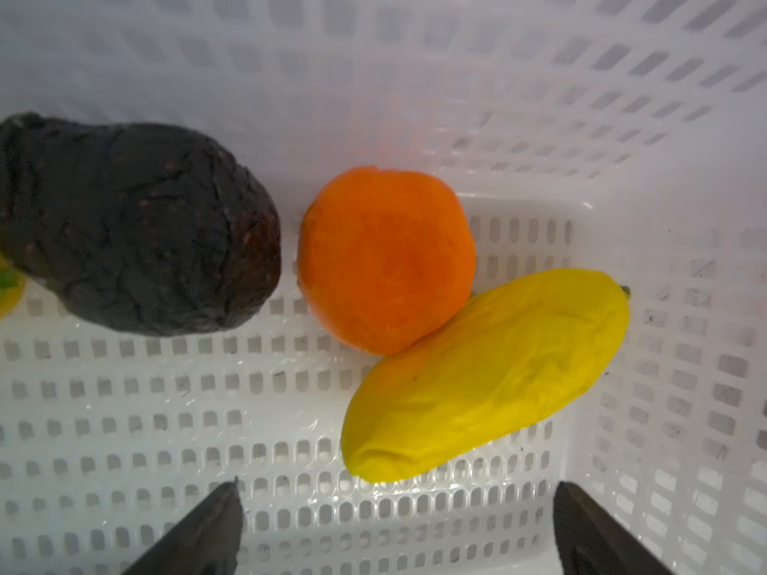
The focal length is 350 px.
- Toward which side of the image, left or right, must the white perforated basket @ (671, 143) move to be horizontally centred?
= left
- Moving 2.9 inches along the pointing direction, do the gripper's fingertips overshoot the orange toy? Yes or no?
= yes
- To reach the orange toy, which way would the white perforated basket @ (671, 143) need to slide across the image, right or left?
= left
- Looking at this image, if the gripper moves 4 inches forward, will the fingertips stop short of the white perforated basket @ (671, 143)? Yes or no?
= no
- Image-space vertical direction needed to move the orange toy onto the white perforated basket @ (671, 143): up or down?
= up
